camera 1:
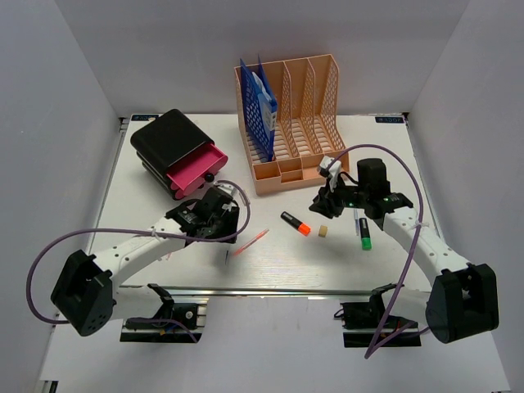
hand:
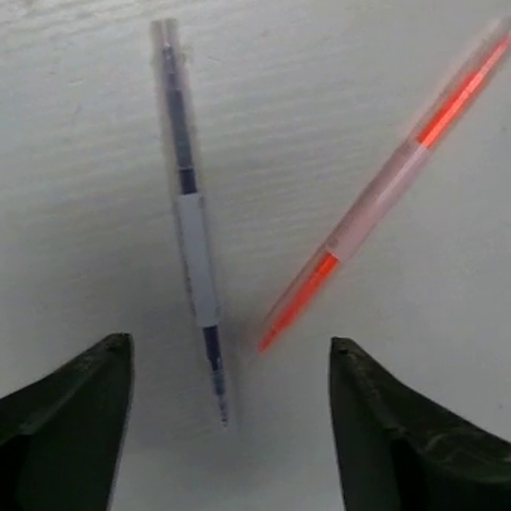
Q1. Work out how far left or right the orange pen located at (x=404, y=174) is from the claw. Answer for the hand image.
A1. I'd say 0.059 meters to the right.

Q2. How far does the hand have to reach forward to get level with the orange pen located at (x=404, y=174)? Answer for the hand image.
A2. About 0.079 meters, forward only.

